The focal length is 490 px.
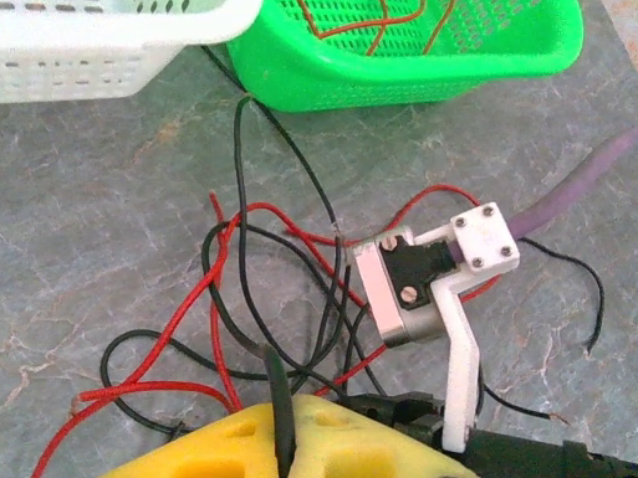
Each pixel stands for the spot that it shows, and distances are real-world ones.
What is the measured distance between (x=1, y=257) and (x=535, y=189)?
15.63 inches

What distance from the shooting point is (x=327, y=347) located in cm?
28.6

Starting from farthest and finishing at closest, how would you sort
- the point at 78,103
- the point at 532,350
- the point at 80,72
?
the point at 532,350, the point at 78,103, the point at 80,72

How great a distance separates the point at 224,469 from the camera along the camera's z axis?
71 millimetres

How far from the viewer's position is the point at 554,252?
40.9cm

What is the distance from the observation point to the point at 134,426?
0.230 metres

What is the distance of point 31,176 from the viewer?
24.3cm

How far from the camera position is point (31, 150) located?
9.74 inches

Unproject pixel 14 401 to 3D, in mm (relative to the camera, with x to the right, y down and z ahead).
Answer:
(-137, 74, 210)

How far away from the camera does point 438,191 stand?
0.374 meters

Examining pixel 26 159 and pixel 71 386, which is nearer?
pixel 71 386

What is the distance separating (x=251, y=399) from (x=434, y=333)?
0.135m

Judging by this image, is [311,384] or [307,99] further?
[307,99]

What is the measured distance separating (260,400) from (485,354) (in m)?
0.168

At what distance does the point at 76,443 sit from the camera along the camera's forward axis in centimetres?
21.6

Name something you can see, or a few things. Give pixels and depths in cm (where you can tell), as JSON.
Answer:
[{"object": "green basket", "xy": [393, 68], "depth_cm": 24.8}, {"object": "bench", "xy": [32, 230], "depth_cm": 23.6}, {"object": "tangled cables", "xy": [238, 168]}, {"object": "black cable", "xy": [272, 373]}]

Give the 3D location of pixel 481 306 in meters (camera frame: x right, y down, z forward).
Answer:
(0.116, 0.048, 0.358)

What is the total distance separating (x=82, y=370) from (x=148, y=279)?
5.5 centimetres
